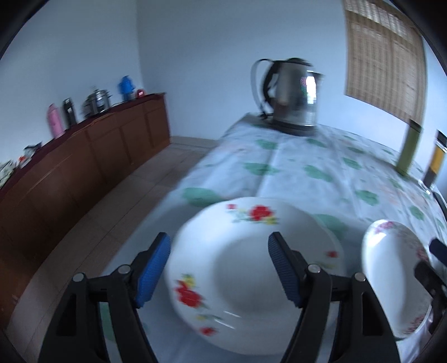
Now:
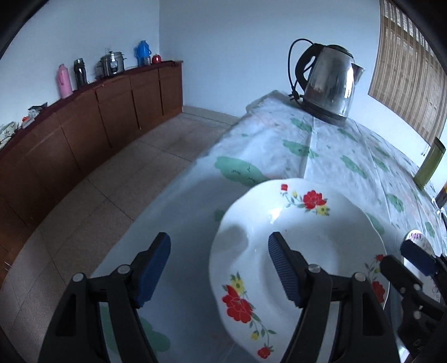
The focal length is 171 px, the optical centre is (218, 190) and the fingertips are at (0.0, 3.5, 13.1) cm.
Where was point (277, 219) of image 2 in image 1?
[225, 232]
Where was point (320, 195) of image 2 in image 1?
[268, 207]
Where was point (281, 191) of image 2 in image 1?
[228, 210]
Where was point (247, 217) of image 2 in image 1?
[197, 233]
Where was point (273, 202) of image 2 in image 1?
[221, 220]
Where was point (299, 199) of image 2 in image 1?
[246, 214]
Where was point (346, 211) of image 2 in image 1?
[294, 218]
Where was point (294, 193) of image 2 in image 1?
[242, 210]
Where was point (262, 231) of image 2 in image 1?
[212, 244]
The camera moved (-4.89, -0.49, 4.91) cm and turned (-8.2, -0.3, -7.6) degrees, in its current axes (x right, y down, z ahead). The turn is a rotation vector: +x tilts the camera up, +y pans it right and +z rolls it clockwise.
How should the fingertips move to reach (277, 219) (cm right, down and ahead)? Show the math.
In image 1: (225, 232)
Lens distortion: small
Without the rotation = (225, 232) rotated by (8.2, 0.3, 7.6) degrees = (222, 207)
Disparity in x = 222 - 277 = -55 px
Pixels from centre = 222 - 218 = 4 px
Depth = (focal length * move right - pixels from centre * move ahead) / disparity = (171 * (-4.89) - 4 * 4.91) / (-55) = (-836.19 - 19.64) / (-55) = -855.83 / (-55) = 15.6 cm
Right of the camera: about 5.7 cm
Down from the camera: about 2.7 cm
From the fingertips = (right, down, depth) - fingertips = (5.7, 2.7, 15.6) - (0.0, 3.5, 13.1) = (5.7, -0.8, 2.5) cm
Between the fingers? no
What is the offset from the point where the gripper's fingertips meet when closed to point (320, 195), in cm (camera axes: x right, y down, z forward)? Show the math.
In image 1: (268, 207)
Lens distortion: too large to triangulate
Estimated depth: about 16.0 cm
Right of the camera: about 11.0 cm
Down from the camera: about 0.4 cm
From the fingertips = (right, down, depth) - fingertips = (11.0, 0.4, 16.0) - (0.0, 3.5, 13.1) = (11.0, -3.1, 2.9) cm
Between the fingers? no
